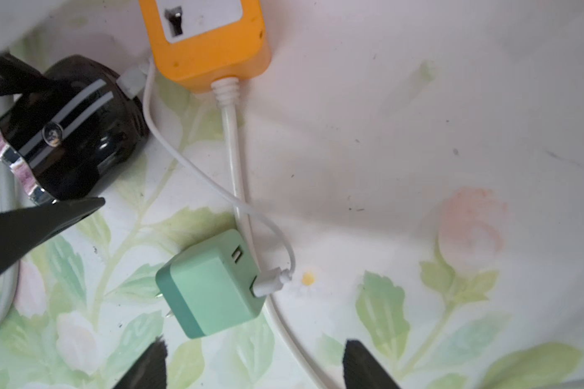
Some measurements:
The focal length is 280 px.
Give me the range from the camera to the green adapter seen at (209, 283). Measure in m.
0.137

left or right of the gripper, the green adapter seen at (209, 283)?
left

